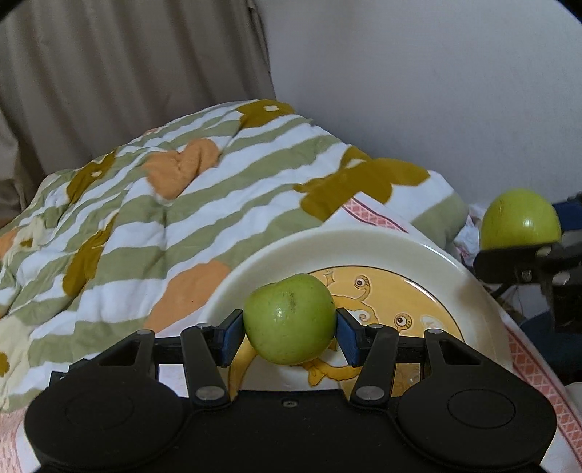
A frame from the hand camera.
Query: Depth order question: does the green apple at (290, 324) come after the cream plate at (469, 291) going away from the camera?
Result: No.
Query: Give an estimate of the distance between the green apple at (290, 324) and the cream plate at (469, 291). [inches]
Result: 5.0 in.
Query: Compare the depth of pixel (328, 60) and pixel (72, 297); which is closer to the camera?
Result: Pixel (72, 297).
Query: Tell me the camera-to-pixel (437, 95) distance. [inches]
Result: 19.3 in.
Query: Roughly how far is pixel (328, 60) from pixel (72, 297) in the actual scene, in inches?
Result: 37.7 in.
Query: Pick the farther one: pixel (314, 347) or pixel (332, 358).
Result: Pixel (332, 358).
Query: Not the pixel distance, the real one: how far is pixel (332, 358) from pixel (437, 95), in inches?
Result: 24.8 in.
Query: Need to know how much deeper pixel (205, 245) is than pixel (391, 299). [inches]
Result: 11.9 in.
